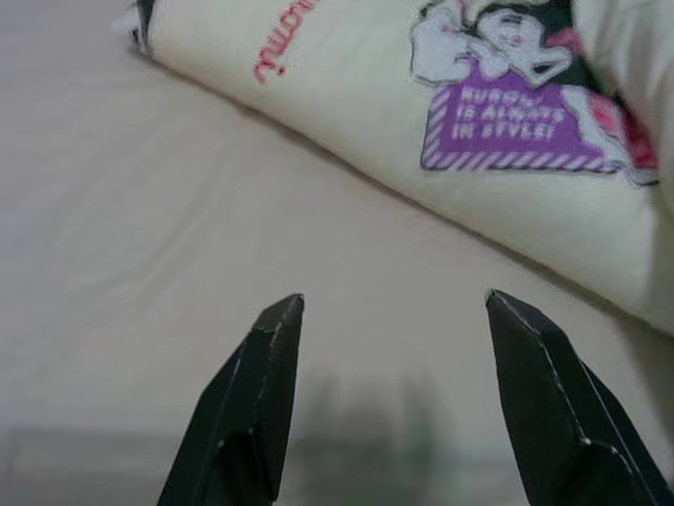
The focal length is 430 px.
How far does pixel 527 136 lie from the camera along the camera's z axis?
286mm

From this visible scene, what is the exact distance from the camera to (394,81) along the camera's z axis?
1.038ft

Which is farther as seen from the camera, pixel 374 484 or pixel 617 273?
pixel 617 273

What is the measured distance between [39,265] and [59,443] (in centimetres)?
11.8

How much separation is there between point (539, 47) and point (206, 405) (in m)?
0.358

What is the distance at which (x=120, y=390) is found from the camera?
0.239 m

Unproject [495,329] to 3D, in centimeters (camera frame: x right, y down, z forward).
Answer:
(3.9, 1.9, 10.7)

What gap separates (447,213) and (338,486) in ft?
0.662

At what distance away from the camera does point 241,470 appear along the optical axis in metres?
0.071

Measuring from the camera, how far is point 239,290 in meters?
0.282

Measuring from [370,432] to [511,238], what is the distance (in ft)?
0.548

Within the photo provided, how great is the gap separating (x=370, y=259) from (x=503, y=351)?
0.206 meters

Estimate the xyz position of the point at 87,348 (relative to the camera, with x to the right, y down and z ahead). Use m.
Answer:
(-0.150, 0.055, 0.250)

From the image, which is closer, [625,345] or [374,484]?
[374,484]

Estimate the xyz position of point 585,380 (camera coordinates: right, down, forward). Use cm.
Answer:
(4.3, 2.2, 7.6)

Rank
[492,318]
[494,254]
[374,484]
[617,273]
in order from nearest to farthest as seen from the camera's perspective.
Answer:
[492,318] → [374,484] → [617,273] → [494,254]

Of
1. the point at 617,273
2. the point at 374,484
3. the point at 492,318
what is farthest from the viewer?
the point at 617,273

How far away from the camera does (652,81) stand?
27.4 cm

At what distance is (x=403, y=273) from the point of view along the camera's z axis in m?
0.301

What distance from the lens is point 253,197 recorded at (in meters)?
0.332

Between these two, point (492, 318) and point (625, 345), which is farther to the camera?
point (625, 345)

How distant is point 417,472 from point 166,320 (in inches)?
6.78

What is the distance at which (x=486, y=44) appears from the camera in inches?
12.65
